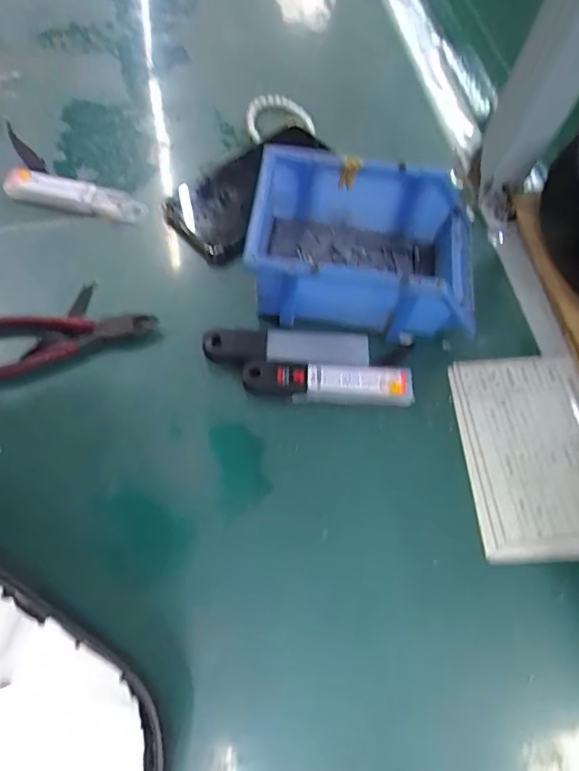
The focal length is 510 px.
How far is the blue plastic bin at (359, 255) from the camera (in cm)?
40.3
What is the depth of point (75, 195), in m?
0.447
